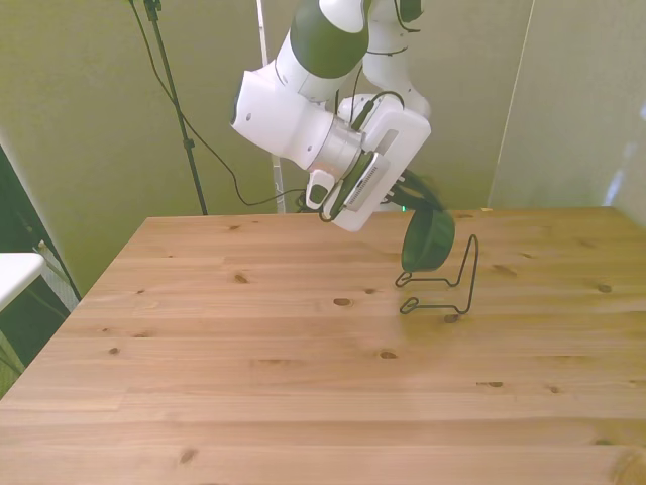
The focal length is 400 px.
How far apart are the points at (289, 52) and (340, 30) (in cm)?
7.7
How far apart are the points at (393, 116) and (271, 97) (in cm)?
16.0
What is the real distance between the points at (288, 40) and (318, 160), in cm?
15.3
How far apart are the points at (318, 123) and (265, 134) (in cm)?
7.0
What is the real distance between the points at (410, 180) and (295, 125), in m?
0.189
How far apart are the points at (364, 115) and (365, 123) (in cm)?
1.2
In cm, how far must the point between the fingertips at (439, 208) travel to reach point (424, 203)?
3.3
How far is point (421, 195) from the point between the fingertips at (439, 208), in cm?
4.7
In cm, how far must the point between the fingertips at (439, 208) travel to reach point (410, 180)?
7.8
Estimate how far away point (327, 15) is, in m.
0.461
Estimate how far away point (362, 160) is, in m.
0.549
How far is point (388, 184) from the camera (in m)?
0.581
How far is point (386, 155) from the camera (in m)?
0.554
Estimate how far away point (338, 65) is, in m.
0.484
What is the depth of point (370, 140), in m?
0.541
